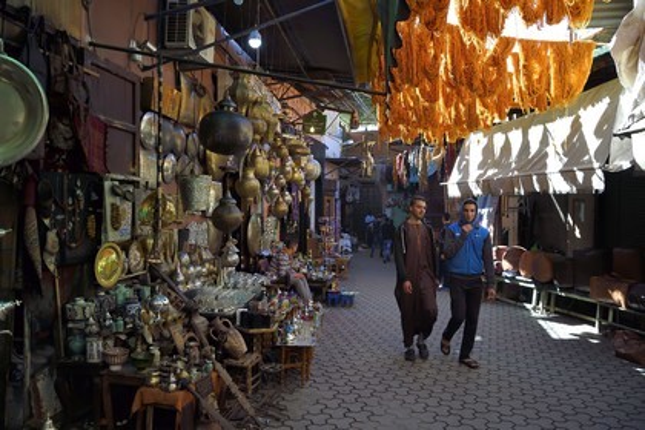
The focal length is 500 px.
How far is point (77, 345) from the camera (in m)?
3.330
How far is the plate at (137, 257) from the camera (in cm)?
450.0
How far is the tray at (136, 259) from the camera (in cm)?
450.0
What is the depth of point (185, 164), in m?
5.735
